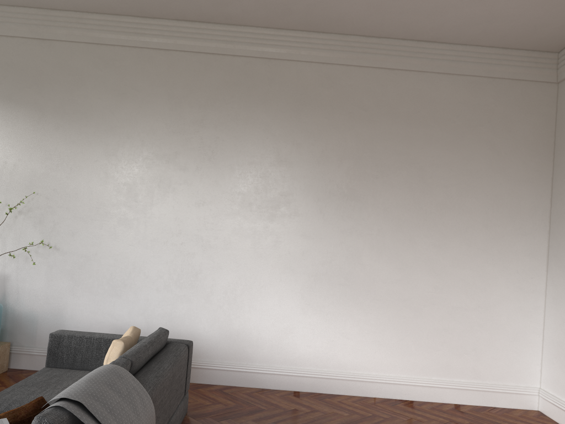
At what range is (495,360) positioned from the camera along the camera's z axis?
5.40 m

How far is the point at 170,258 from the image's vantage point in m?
5.41

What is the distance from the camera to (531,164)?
5500 millimetres

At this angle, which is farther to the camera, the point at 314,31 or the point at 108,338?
the point at 314,31

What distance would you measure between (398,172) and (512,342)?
2.27 m

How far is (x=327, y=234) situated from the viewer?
17.8ft

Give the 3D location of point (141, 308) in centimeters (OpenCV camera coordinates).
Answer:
(-155, 94, 538)

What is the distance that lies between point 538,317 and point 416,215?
5.74ft

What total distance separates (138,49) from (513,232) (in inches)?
184

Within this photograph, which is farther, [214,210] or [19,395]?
[214,210]

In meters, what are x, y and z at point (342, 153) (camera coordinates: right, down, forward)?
(0.68, -0.78, 5.48)

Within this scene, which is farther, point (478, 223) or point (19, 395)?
point (478, 223)

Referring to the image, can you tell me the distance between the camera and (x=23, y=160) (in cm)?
544

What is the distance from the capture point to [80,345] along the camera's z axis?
4.27 meters

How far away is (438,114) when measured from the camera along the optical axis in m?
5.51

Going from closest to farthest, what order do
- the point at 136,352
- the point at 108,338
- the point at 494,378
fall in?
1. the point at 136,352
2. the point at 108,338
3. the point at 494,378

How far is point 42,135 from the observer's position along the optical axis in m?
5.45

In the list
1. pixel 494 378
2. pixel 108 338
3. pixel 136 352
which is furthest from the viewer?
pixel 494 378

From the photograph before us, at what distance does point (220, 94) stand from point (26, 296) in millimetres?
3094

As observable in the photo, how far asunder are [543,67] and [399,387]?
3931mm

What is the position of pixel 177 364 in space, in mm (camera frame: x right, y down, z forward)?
(-814, 1100, 3809)

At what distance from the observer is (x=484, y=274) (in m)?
5.44

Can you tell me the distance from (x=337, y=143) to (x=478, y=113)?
163 cm
